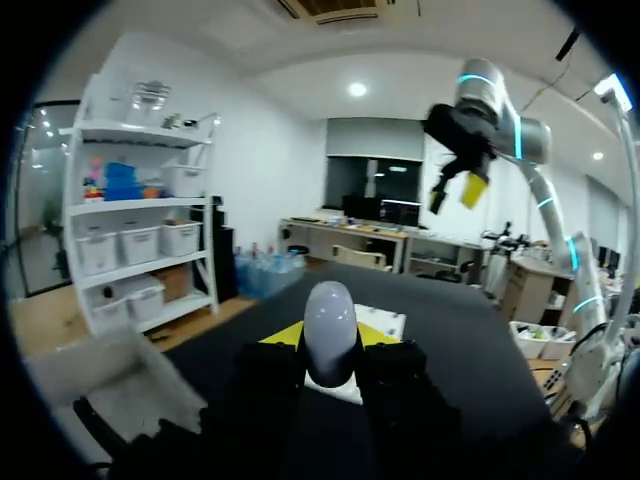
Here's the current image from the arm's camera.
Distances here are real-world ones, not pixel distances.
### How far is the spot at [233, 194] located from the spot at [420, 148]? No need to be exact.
Around 2.6 m.

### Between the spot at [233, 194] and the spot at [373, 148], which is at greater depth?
The spot at [373, 148].

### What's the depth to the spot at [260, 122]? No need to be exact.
Around 2.2 m.

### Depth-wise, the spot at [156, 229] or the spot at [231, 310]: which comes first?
The spot at [156, 229].

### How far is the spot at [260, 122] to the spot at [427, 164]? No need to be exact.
Around 2.4 m.

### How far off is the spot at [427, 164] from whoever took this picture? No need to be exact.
Around 2.7 m.

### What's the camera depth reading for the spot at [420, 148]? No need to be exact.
Around 2.7 m.

